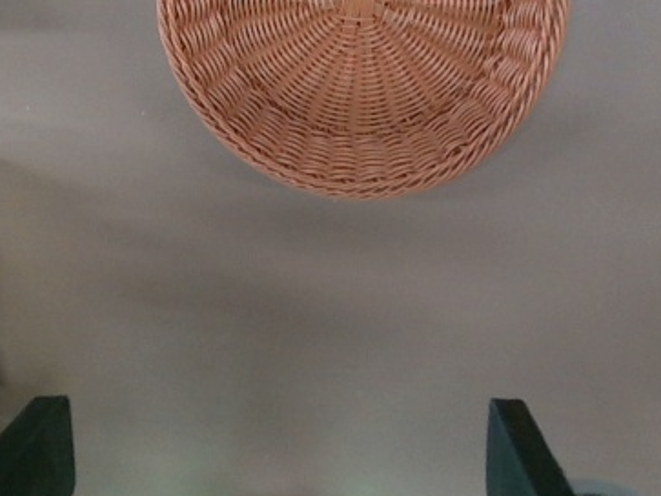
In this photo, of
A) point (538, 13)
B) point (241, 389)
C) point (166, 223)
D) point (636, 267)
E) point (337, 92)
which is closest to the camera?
point (538, 13)

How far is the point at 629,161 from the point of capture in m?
0.556

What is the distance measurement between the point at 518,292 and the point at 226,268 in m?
0.257

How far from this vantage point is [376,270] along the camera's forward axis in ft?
2.044

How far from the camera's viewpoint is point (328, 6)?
52.8cm

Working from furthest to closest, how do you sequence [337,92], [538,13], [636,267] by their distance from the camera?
[636,267], [337,92], [538,13]

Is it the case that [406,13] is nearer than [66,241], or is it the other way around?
[406,13]

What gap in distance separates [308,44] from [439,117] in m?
0.117

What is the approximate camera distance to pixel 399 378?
66.3 cm

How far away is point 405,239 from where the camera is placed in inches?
23.91

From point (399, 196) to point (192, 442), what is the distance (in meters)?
0.352

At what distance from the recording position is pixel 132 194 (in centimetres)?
62.4

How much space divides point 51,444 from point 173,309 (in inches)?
20.81

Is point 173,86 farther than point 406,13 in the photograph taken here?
Yes

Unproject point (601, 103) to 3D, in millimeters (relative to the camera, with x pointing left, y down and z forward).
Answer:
(-212, -113, 541)

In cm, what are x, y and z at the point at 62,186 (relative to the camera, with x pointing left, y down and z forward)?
(23.9, -5.5, 62.9)

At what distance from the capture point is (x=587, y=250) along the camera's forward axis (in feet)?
1.939

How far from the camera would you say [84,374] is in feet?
2.320

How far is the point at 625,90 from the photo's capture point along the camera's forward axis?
53.4cm

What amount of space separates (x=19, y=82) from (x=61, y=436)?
52.5 cm

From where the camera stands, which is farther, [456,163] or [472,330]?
[472,330]

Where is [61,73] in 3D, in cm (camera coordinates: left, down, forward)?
(22.8, -14.7, 58.7)

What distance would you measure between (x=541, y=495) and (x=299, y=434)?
23.84 inches
